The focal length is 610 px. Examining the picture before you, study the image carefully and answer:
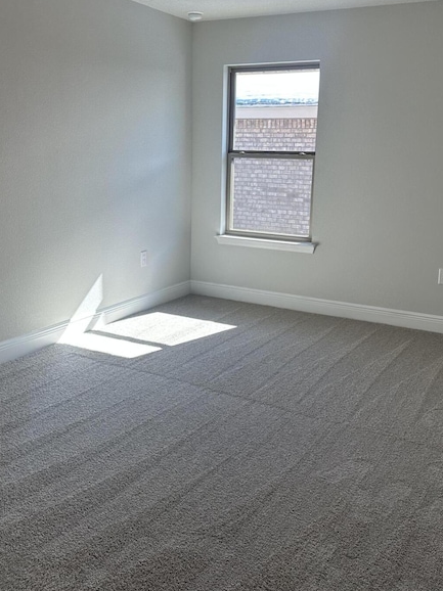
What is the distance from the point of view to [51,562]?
204 centimetres

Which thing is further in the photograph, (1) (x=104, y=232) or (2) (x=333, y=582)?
(1) (x=104, y=232)

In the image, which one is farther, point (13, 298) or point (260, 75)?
point (260, 75)

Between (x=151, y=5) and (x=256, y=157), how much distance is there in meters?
1.42

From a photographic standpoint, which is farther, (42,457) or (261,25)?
(261,25)

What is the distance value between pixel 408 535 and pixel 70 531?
1194 millimetres

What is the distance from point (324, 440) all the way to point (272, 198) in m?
2.65

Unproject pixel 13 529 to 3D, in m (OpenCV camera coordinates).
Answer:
(-0.73, 0.82, 2.20)

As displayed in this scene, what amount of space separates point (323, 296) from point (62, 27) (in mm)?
2749

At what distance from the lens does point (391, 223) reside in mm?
4567

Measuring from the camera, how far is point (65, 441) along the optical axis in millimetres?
2834

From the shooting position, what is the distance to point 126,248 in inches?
184

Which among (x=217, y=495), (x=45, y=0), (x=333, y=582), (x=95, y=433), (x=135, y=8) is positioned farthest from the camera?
(x=135, y=8)

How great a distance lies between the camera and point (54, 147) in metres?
3.88

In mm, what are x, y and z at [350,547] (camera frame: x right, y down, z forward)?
(440, 858, 2149)

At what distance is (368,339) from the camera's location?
14.2 feet

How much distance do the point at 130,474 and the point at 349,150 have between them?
307 cm

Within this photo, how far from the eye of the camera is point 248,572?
202 centimetres

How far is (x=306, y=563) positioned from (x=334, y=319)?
291 centimetres

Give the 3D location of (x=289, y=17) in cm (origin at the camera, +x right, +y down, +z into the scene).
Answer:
(52, -213, 462)

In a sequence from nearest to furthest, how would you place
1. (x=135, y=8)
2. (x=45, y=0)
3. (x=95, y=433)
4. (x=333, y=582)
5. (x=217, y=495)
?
(x=333, y=582), (x=217, y=495), (x=95, y=433), (x=45, y=0), (x=135, y=8)

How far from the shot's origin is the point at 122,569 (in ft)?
6.62

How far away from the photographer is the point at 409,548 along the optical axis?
215 centimetres
